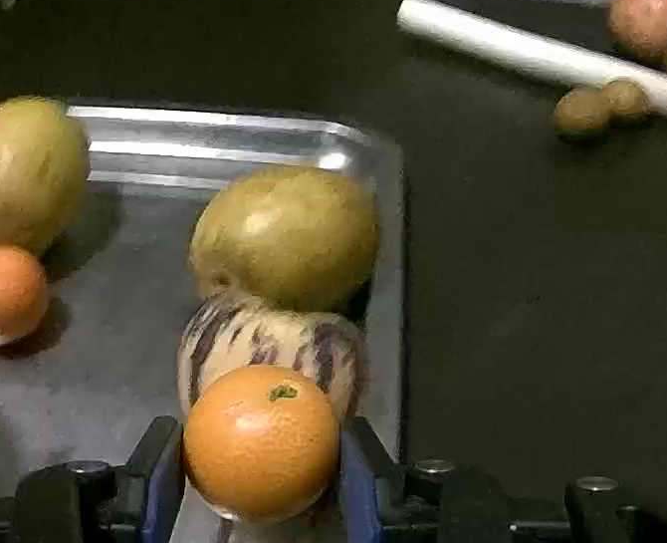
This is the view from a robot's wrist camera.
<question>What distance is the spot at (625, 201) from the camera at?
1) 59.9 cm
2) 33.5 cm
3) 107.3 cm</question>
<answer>2)</answer>
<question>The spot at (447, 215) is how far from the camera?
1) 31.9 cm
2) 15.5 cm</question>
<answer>1)</answer>
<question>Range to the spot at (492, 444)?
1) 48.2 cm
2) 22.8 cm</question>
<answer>2)</answer>
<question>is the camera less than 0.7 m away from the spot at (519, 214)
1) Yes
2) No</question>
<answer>1)</answer>
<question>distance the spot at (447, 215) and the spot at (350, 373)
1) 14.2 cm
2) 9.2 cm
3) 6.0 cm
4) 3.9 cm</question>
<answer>1)</answer>
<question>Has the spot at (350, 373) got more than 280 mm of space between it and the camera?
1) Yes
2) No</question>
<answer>2)</answer>
